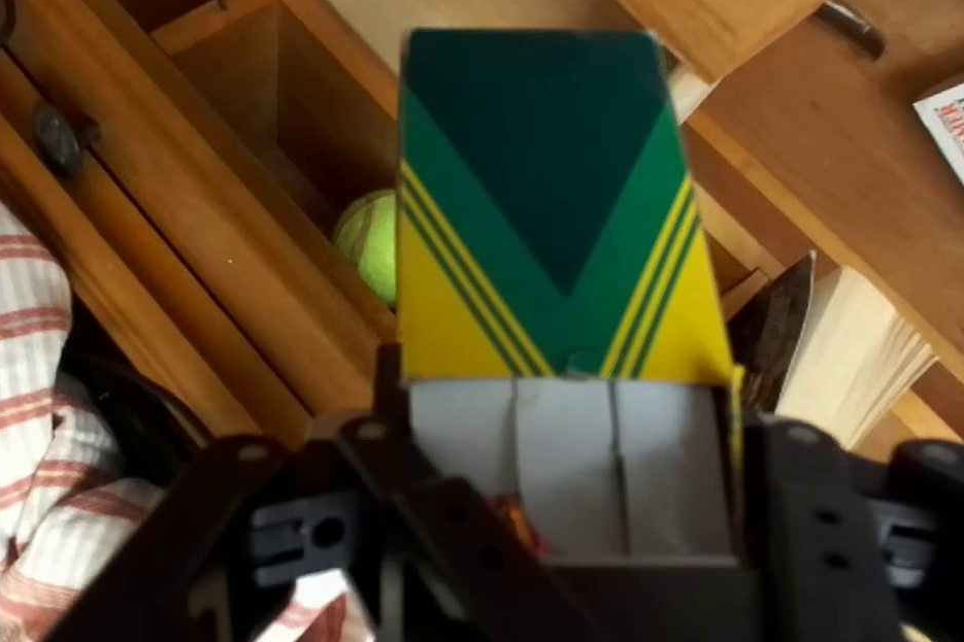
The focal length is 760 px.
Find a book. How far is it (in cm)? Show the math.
Location: (865, 357)
Edges: (803, 329), (889, 408)
Size in the image = √((889 - 803)² + (408 - 329)²) = 117 px
Real size ≈ 4.7 cm
Depth = focal length × real size / size in the image = 760 × 4.7 / 117 = 30.5 cm
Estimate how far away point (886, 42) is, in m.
0.422
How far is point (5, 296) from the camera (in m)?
0.260
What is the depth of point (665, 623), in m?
0.085
